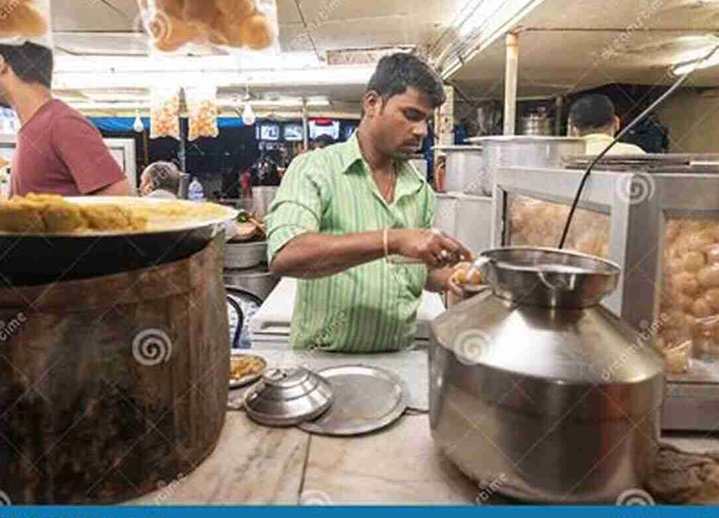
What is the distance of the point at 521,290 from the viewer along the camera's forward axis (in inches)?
26.2

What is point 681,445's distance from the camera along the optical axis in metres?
0.81

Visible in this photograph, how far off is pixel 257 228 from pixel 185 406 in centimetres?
265

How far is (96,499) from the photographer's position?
65 cm

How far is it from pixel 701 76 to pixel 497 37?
9.10ft

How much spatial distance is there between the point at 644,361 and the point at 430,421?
11.2 inches

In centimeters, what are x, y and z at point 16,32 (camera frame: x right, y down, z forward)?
(-49, -33, 72)

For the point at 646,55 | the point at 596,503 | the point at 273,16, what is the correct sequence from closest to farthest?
the point at 596,503 → the point at 273,16 → the point at 646,55

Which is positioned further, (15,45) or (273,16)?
(15,45)

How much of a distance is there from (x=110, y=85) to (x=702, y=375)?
19.7ft

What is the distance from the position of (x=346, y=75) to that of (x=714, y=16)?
3.35 m

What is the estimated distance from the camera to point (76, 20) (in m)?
3.16

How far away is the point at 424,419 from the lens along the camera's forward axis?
881 millimetres

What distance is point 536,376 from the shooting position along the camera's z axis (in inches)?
23.4

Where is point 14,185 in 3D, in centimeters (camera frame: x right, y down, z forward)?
(-84, -18, 123)

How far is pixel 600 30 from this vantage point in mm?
3086

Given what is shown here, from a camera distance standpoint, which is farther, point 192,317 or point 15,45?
point 15,45

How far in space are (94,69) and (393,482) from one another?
5.13 m

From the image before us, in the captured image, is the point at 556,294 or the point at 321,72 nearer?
the point at 556,294

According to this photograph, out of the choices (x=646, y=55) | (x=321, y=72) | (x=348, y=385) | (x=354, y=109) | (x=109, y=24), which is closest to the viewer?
(x=348, y=385)

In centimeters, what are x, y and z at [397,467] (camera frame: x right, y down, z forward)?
(5, 30, 75)

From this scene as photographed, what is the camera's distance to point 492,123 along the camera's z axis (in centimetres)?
679

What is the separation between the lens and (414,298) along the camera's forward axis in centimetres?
142
